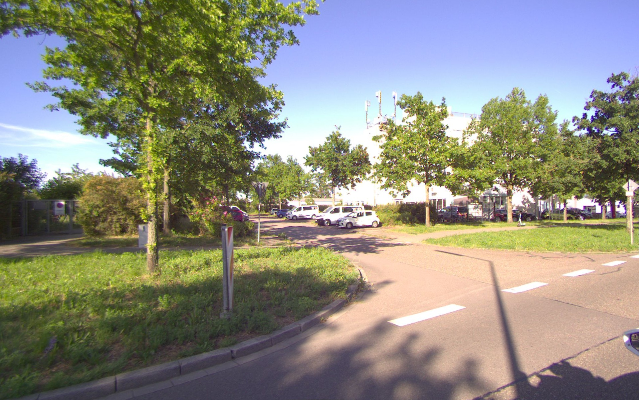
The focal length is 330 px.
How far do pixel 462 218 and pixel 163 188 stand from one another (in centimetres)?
2833

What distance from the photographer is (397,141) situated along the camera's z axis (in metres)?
23.8

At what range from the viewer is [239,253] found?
9.42m

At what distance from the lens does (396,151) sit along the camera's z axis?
2326cm

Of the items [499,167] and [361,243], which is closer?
[361,243]

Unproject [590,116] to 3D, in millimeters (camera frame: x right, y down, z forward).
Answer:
(18228, -5592, 22203)

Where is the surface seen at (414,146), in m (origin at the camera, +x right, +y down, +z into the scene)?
(6.46, -3.78, 22.98)

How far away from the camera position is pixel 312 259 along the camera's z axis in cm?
896

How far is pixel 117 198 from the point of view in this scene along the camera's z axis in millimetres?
14341

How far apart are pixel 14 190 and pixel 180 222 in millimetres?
7468

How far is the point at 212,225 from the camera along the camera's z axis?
1604 centimetres

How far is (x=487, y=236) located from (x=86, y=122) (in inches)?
710

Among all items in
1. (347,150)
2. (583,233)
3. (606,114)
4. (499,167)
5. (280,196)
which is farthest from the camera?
(280,196)

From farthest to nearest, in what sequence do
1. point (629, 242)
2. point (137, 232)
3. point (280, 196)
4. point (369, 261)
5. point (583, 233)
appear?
1. point (280, 196)
2. point (583, 233)
3. point (629, 242)
4. point (137, 232)
5. point (369, 261)

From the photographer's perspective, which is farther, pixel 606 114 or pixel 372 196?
pixel 372 196

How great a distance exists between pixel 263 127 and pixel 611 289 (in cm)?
1349

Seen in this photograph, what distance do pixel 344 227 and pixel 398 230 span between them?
6.34m

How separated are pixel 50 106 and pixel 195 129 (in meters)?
5.62

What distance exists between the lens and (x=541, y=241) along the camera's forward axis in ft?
47.0

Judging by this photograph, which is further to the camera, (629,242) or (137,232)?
(629,242)

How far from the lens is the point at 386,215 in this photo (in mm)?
29581

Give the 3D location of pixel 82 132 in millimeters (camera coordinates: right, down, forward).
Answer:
(-9048, -2534, 12394)

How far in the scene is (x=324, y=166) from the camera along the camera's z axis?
34.5 meters
